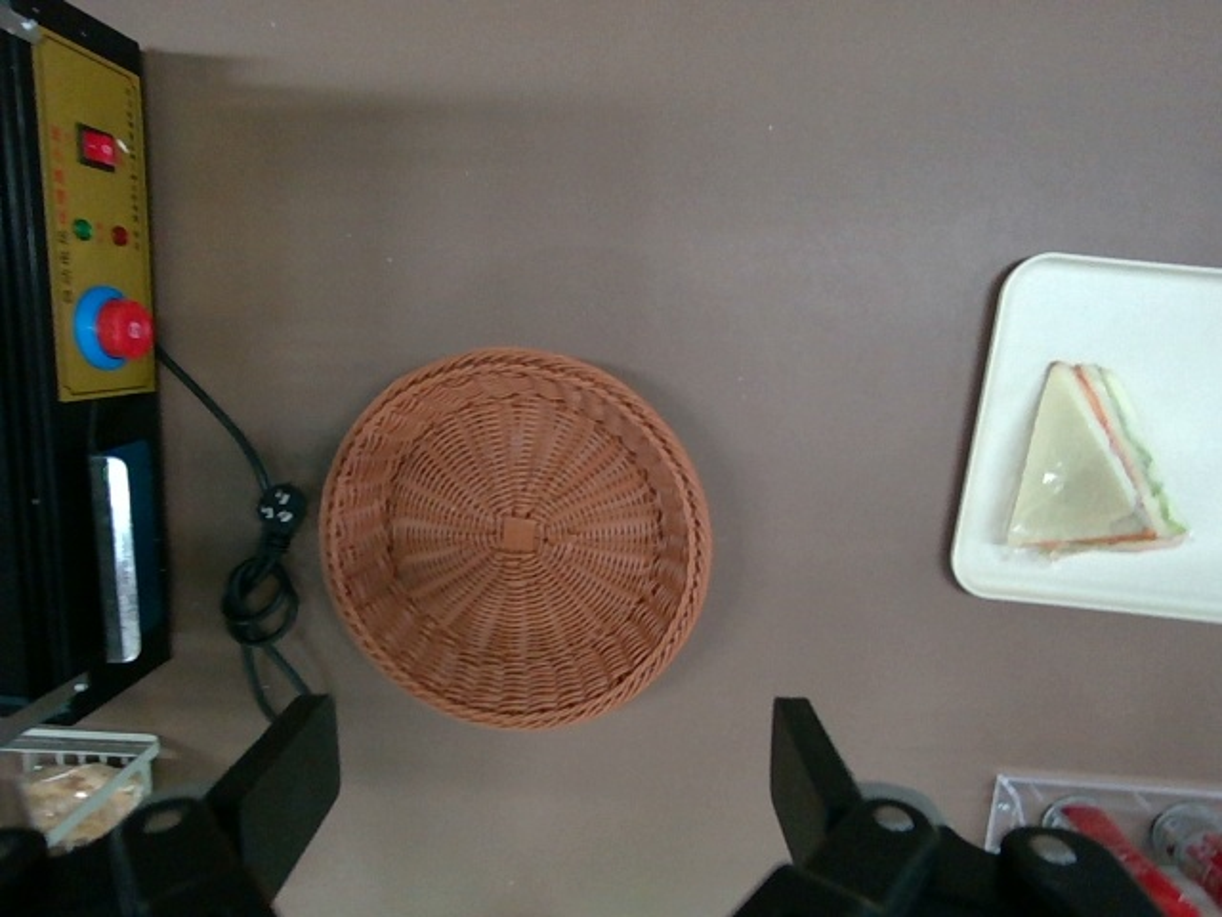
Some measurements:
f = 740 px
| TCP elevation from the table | 42.8 cm. |
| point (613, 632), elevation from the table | 2.1 cm. |
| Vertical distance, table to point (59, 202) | 10.5 cm. |
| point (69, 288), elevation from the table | 10.3 cm. |
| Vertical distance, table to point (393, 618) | 3.2 cm. |
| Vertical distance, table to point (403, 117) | 0.0 cm. |
